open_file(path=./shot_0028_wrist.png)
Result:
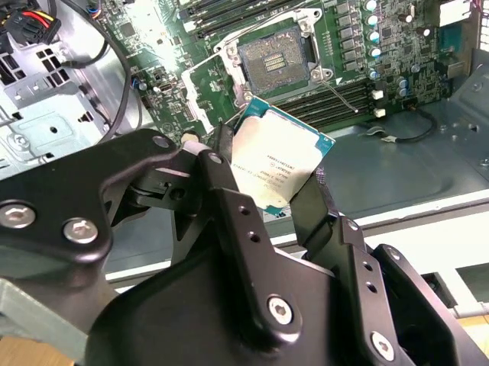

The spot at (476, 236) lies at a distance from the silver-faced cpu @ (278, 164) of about 17.3cm.
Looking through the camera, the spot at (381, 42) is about 27.9cm away.
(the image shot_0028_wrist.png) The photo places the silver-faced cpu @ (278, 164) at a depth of 14.6cm.
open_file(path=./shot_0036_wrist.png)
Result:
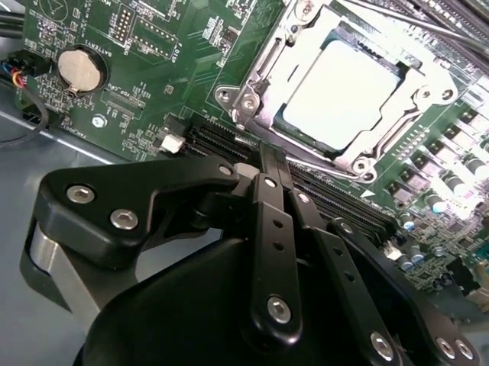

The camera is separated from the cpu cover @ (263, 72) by 14.0cm.
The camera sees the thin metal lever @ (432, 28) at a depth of 13.0cm.
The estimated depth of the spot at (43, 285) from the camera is 7.7cm.
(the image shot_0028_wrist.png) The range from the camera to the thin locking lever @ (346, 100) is 31.1cm.
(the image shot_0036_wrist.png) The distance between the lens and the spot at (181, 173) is 9.7cm.
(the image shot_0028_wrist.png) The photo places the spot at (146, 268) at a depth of 24.6cm.
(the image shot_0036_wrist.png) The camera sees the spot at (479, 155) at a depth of 16.4cm.
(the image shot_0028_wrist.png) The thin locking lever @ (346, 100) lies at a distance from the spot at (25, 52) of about 30.4cm.
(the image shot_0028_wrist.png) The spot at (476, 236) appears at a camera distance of 21.5cm.
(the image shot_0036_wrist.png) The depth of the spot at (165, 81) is 15.0cm.
